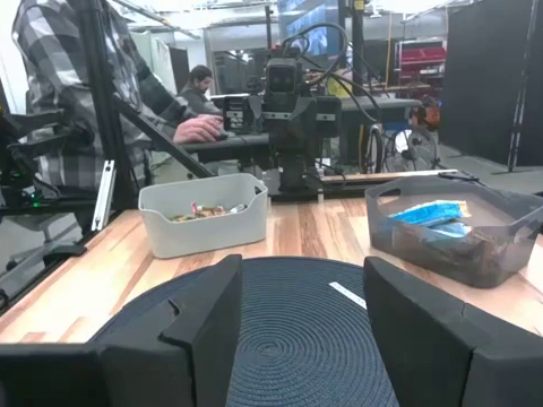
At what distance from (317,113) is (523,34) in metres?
4.120

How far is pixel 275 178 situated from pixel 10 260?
2.459 metres

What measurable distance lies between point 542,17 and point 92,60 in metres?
4.272

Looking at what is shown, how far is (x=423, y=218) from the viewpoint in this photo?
51.3cm

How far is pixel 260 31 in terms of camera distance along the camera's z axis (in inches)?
170.08

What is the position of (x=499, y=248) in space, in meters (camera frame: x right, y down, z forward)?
(0.253, 0.050, 0.405)

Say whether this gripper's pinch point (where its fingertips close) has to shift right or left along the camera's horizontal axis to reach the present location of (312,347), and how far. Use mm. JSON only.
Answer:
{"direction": "right", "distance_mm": 29}

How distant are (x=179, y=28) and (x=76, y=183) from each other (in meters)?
4.234

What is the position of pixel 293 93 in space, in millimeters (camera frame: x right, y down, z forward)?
(35, -175, 583)

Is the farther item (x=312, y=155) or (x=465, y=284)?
(x=312, y=155)

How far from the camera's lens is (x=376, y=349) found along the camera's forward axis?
339 mm

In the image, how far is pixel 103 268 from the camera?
0.533 m

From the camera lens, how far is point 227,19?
4.357 m

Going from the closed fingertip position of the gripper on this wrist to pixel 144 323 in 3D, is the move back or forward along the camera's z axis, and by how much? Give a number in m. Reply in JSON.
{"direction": "back", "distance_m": 0.045}

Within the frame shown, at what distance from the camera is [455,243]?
43.2cm

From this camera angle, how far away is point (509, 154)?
3923 mm

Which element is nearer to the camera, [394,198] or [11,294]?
[11,294]

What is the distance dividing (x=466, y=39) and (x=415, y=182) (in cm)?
464.3

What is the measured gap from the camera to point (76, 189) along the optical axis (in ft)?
2.797

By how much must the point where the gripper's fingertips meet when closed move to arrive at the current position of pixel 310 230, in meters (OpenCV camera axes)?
(0.055, 0.025, 0.507)

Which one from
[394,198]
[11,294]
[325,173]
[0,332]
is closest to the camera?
[0,332]

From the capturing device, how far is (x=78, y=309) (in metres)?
0.435

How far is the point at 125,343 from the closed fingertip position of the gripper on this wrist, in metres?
0.062

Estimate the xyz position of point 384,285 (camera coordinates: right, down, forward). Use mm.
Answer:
(28, 20, 90)

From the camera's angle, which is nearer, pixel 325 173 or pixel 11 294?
pixel 11 294

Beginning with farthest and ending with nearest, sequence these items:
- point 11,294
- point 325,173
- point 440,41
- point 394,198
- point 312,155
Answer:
1. point 440,41
2. point 325,173
3. point 312,155
4. point 394,198
5. point 11,294

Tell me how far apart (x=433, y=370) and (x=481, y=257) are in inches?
15.83
